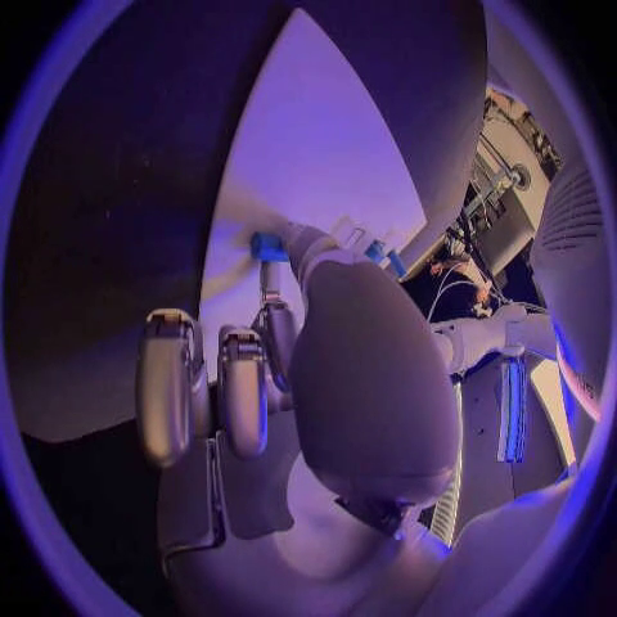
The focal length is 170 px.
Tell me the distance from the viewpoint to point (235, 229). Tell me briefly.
Depth: 94 mm.
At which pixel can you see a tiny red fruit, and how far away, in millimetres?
This photo doesn't show any tiny red fruit.
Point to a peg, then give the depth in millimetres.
(268, 246), 104 mm
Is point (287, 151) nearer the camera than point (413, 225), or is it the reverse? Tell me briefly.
It's point (287, 151).
